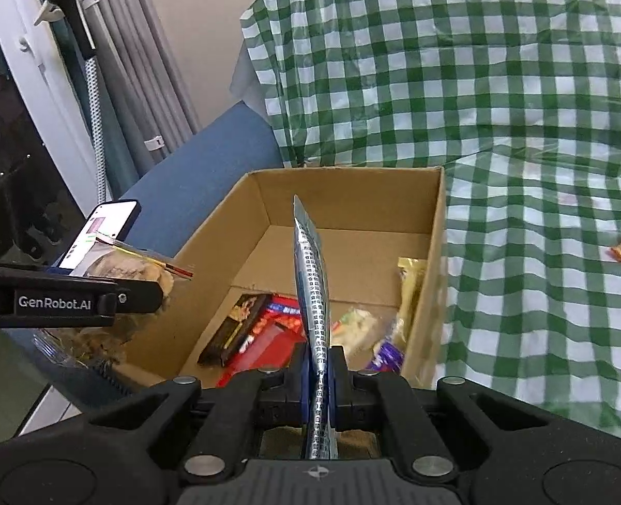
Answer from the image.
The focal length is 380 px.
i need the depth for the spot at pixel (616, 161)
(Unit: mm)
492 millimeters
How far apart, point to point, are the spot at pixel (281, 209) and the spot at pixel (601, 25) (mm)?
634 millimeters
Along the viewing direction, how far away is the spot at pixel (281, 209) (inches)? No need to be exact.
23 inches
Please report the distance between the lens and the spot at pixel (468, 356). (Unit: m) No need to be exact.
0.38 meters
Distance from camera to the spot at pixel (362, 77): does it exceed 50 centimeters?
yes
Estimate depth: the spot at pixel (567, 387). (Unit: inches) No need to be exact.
12 inches
